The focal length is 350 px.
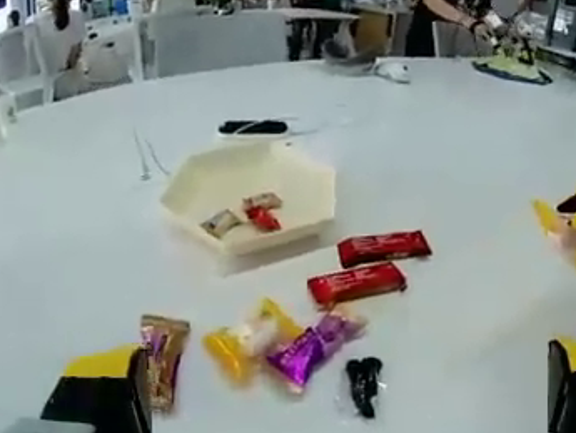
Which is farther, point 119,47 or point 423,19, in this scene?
point 119,47

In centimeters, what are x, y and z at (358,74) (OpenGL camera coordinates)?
(19.3, 40.3, -93.1)

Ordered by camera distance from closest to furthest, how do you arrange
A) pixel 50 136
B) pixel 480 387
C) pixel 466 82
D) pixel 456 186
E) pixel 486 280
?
pixel 480 387, pixel 486 280, pixel 456 186, pixel 50 136, pixel 466 82

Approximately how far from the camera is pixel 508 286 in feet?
1.009

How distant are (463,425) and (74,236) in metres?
0.448

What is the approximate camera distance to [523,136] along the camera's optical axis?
62.5 cm

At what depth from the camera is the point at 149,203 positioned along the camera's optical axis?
17.30 inches

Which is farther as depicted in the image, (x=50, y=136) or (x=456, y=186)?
(x=50, y=136)

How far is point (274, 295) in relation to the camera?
32.2 cm

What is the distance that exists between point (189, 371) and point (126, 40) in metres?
2.605

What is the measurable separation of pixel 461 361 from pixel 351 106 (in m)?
0.599

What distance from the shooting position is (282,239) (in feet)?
1.188

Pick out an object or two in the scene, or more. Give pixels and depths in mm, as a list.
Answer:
- brown packet [162, 353]: 247 mm

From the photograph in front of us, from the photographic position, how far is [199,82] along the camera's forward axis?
887 mm

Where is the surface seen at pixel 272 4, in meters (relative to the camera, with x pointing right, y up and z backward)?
(-0.251, 2.410, -3.536)

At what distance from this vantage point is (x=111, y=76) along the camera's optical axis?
2175 millimetres

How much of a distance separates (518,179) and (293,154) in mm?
364

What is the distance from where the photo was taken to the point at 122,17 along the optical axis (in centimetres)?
475.5
